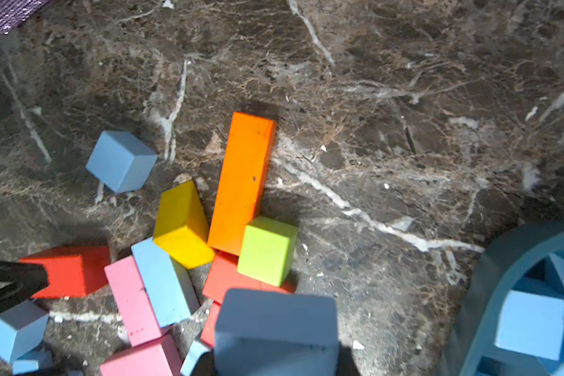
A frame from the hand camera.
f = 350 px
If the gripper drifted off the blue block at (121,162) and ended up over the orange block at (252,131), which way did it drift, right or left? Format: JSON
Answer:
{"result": "right"}
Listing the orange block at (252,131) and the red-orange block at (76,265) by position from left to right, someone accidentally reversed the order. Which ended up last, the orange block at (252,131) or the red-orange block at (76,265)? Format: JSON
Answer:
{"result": "the red-orange block"}
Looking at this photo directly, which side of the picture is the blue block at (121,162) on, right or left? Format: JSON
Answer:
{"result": "left"}
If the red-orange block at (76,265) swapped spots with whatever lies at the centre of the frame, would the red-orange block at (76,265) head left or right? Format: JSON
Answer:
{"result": "right"}
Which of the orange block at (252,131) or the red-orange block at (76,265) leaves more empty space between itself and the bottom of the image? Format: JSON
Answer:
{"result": "the orange block"}
